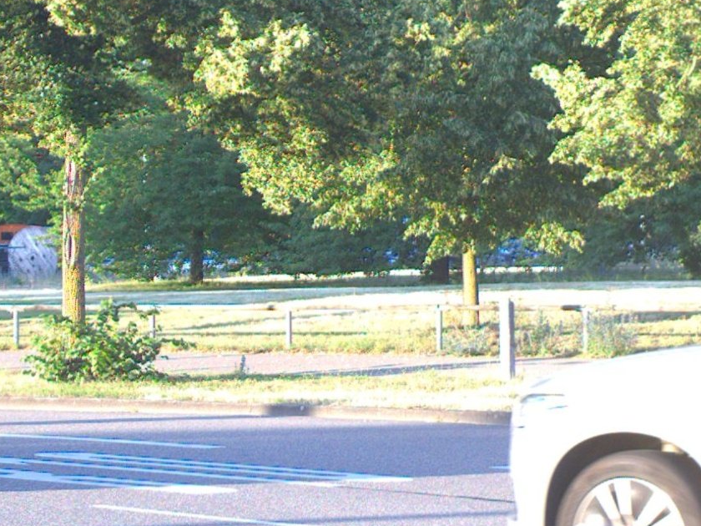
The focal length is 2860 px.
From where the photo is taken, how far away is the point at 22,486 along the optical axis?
19067 millimetres

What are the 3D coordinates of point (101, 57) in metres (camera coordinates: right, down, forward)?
(-2.93, -2.41, 33.56)

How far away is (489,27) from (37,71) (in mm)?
8713

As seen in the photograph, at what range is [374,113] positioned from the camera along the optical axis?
33415 mm

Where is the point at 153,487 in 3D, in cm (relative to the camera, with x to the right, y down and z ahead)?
(-132, 149, 1910)

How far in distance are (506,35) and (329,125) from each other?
5.77 metres

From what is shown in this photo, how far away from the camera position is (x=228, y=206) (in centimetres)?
7819

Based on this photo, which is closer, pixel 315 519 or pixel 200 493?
pixel 315 519

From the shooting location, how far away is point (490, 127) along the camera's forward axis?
37637 mm

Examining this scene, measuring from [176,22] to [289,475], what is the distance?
50.0 feet

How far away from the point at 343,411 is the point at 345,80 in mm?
7280

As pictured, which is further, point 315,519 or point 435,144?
point 435,144

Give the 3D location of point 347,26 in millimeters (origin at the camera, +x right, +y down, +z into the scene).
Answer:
(-30, -2768, 33691)

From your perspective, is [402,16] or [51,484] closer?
[51,484]

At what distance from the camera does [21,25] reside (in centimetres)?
3296

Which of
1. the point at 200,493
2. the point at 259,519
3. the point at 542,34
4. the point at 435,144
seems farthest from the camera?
the point at 435,144

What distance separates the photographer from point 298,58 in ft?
105

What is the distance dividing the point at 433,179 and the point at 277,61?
705 centimetres

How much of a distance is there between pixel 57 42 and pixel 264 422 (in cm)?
824

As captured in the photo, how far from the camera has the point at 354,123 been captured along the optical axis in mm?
34215

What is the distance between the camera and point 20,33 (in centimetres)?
3294

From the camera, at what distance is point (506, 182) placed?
125 feet

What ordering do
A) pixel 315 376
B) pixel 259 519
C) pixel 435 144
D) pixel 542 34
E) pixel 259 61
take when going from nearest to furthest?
pixel 259 519 < pixel 259 61 < pixel 315 376 < pixel 542 34 < pixel 435 144
